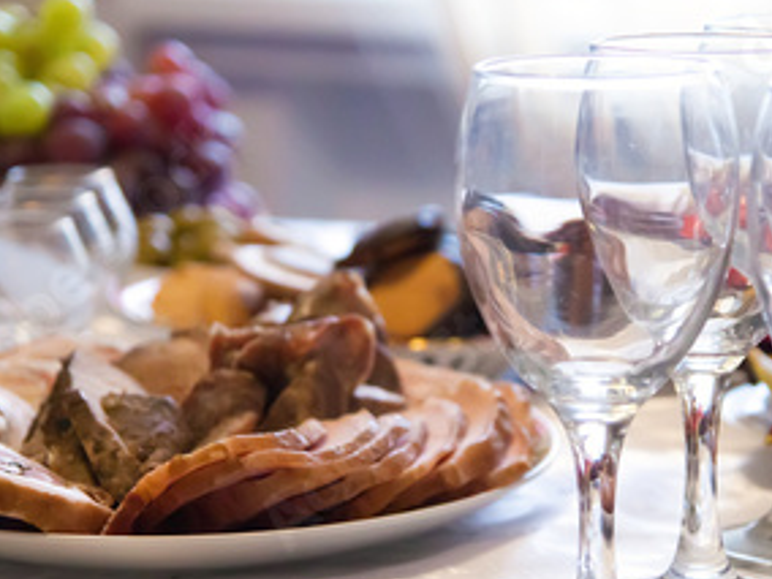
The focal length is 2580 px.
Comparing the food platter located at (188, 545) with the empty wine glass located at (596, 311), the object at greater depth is the food platter.
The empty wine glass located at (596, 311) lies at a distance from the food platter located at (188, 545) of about 193 mm.
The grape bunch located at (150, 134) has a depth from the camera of 1533 mm.
